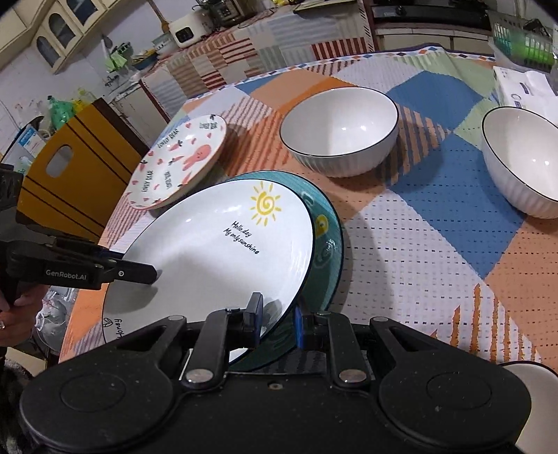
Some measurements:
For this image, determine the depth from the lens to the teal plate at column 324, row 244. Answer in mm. Estimated at 178 millimetres.
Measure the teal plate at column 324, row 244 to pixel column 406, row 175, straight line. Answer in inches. Approximately 5.3 inches.
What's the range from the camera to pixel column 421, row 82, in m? 0.298 metres from the camera.
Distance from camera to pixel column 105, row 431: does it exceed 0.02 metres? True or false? true
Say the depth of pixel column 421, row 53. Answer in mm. Roughly 337 millimetres from the viewpoint.
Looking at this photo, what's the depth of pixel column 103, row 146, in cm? I'd say 56.0 centimetres.
